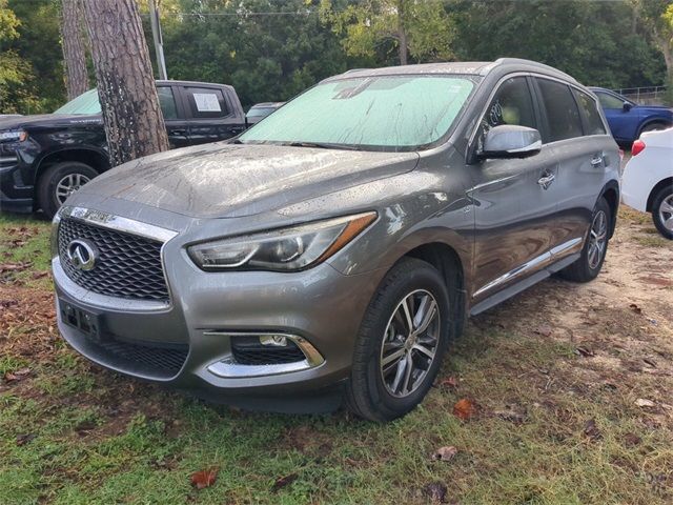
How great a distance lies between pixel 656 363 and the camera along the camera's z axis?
3486 mm

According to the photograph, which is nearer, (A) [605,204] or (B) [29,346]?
(B) [29,346]

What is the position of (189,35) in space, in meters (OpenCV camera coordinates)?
(-8.82, -13.06, 35.56)

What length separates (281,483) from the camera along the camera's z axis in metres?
2.39

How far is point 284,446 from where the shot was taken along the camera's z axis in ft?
8.66

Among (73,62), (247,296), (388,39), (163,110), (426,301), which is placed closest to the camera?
(247,296)

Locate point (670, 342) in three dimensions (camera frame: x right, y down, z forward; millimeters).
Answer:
(2136, 575, 3783)

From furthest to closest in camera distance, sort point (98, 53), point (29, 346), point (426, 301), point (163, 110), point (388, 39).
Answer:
point (388, 39), point (163, 110), point (98, 53), point (29, 346), point (426, 301)

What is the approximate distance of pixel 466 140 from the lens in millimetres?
3131

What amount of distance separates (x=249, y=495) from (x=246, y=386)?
430 mm

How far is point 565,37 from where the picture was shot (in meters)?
32.5

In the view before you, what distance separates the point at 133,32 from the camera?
4.32 meters

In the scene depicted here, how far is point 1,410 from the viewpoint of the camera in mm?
2871

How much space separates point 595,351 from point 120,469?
277cm

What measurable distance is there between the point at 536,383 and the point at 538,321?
98 centimetres

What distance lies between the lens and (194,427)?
9.06ft

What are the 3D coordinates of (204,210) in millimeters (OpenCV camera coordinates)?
(-531, -167, 2381)

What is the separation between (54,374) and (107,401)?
48cm

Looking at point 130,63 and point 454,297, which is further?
point 130,63

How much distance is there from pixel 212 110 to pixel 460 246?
6008 millimetres

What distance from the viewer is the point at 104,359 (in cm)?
263

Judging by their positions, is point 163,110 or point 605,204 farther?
point 163,110

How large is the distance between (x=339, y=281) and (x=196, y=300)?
0.55m
